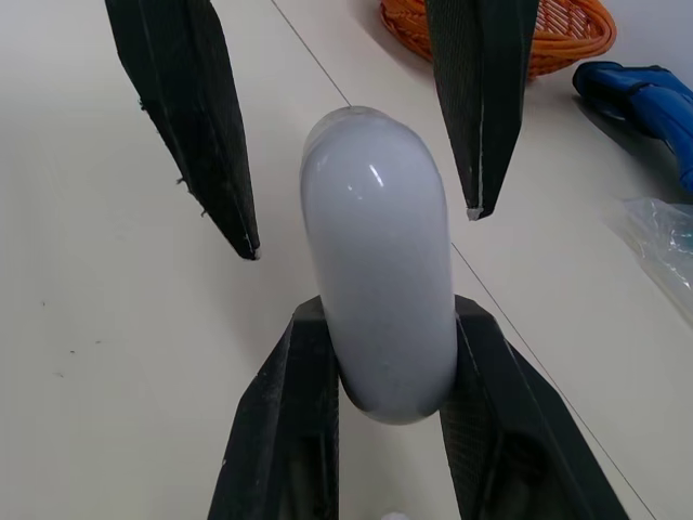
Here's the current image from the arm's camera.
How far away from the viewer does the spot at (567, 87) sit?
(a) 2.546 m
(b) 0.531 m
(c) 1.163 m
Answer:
(b)
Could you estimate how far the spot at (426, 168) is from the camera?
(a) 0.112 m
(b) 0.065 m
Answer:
(b)
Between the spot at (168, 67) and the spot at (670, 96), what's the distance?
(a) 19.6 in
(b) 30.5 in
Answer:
(a)
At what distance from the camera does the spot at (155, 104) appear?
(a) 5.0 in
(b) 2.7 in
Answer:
(b)
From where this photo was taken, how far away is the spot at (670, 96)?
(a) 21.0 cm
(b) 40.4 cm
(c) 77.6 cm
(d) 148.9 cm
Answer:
(b)
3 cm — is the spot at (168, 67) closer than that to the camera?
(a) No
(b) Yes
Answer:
(a)
